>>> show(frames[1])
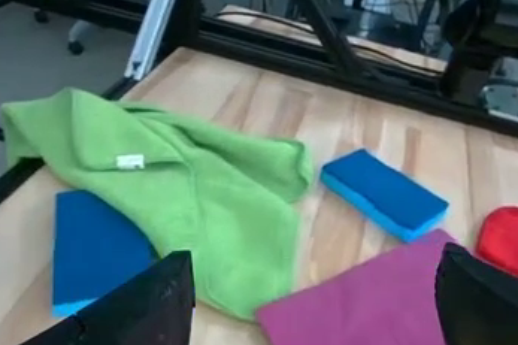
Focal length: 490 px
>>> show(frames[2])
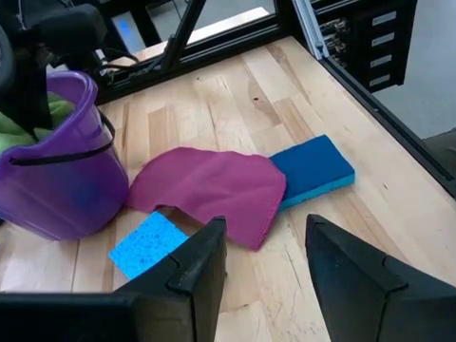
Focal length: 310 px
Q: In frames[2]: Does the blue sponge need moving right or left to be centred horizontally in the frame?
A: Left.
